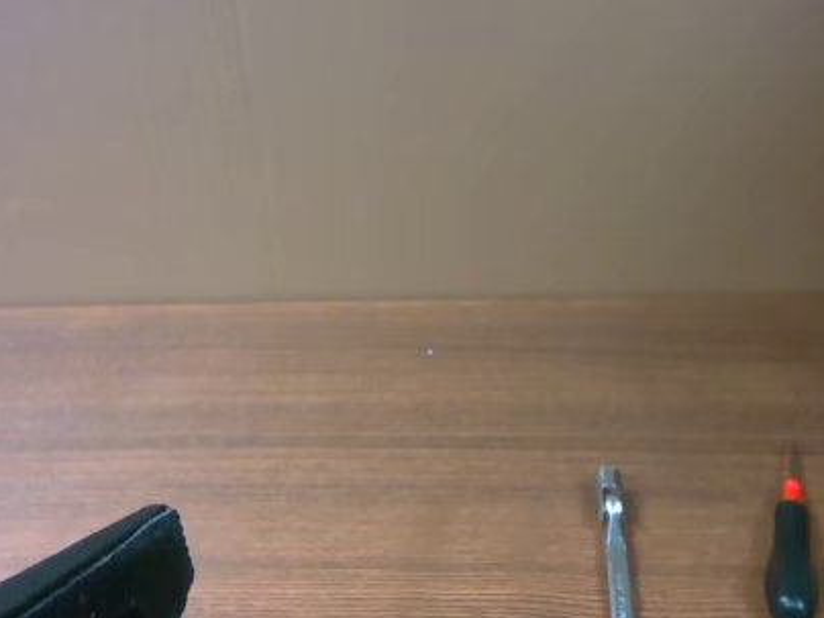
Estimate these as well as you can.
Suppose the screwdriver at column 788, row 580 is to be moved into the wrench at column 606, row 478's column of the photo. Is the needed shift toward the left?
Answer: yes
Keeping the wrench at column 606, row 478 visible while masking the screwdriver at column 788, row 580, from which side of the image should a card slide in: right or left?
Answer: right
